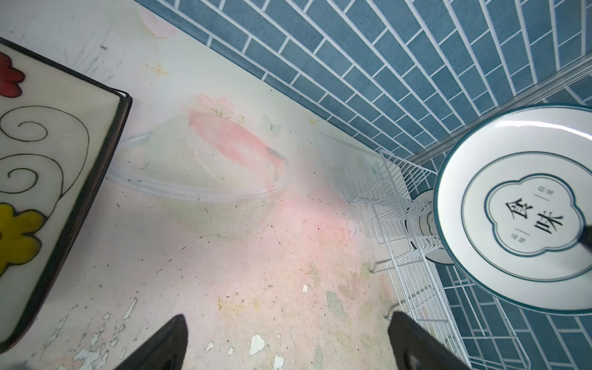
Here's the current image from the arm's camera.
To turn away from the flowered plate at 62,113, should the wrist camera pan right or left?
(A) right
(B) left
(A)

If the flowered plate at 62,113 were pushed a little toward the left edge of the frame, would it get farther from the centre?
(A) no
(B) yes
(B)

